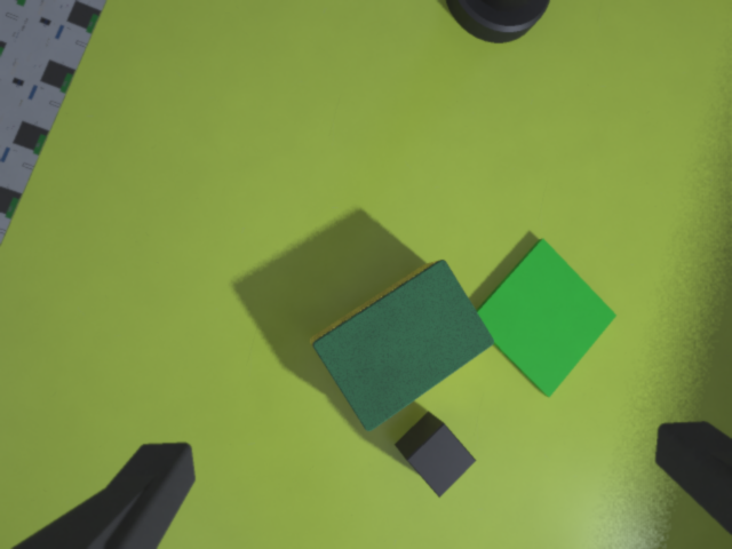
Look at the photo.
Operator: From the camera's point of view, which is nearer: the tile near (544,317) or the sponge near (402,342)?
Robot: The sponge
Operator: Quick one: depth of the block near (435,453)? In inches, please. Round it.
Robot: 13 in
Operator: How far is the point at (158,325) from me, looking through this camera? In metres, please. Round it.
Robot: 0.34 m
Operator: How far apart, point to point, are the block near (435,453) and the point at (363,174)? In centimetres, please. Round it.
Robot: 22 cm
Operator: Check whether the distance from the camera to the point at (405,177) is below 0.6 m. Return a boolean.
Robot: True
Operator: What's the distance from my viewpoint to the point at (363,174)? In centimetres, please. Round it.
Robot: 37 cm
